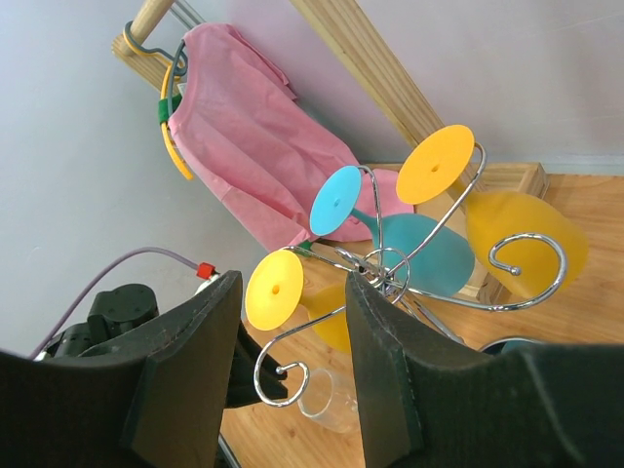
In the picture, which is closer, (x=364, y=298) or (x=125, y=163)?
(x=364, y=298)

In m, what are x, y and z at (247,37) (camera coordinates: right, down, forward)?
(-0.133, -0.417, 0.810)

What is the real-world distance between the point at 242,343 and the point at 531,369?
0.50 metres

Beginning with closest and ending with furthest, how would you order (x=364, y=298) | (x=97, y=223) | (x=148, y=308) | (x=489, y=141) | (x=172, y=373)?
(x=172, y=373) → (x=364, y=298) → (x=148, y=308) → (x=489, y=141) → (x=97, y=223)

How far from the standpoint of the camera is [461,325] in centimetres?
57.6

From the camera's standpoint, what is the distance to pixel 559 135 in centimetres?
57.1

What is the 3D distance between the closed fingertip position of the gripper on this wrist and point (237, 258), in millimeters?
894

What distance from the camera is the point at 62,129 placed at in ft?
2.47

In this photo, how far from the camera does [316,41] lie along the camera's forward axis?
693 mm

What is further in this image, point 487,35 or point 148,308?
point 487,35

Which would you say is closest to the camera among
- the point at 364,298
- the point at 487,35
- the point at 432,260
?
the point at 364,298

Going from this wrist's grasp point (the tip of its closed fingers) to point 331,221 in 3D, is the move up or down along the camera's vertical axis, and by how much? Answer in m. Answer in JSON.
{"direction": "up", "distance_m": 0.029}

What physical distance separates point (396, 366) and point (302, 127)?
0.84 m

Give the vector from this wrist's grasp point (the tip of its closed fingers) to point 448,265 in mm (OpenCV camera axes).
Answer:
(153, 16, 249)

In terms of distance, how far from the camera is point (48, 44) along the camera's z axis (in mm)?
718

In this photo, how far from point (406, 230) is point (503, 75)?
32.0 cm

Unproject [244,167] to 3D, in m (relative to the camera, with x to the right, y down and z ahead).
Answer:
(-0.118, -0.117, 0.689)

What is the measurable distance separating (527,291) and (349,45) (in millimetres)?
281

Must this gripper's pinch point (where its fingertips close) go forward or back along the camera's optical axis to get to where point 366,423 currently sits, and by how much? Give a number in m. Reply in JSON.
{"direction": "back", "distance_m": 0.049}

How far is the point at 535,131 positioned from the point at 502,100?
7.4 cm

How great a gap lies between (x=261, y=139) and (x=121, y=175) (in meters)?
0.33

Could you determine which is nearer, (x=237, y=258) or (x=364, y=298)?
(x=364, y=298)

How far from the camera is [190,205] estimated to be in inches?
36.57

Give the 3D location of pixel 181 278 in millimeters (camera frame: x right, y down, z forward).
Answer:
(-319, 117, 948)

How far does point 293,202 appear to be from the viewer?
754 mm

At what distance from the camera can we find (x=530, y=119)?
1.884 feet

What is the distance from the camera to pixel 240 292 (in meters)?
0.15
